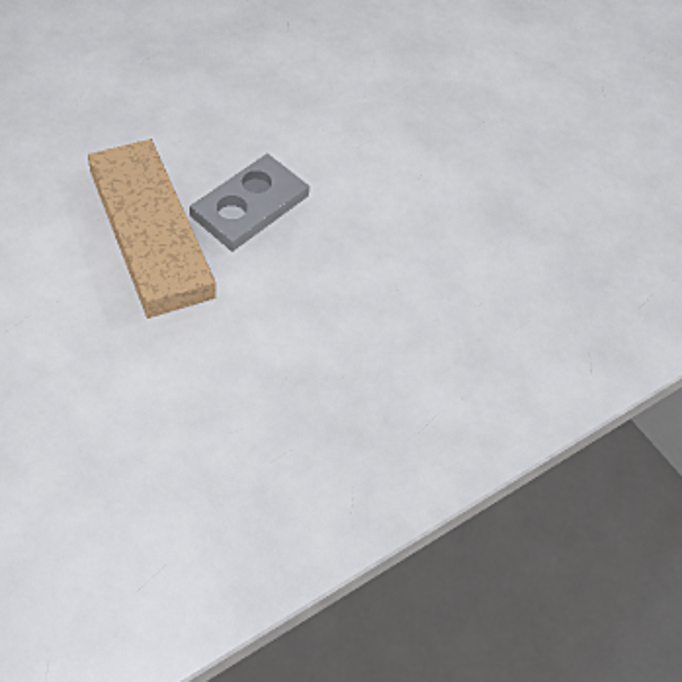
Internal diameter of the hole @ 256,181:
2.4 cm
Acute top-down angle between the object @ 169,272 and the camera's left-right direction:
66°
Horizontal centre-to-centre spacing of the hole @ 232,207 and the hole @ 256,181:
3.3 cm
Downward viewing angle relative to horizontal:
57°
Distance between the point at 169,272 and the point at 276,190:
12.0 cm
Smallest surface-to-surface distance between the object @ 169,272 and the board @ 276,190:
0.8 cm
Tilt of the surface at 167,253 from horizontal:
0°
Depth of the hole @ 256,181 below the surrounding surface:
1.0 cm
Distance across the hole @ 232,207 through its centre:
2.4 cm
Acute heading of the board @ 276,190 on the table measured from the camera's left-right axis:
47°
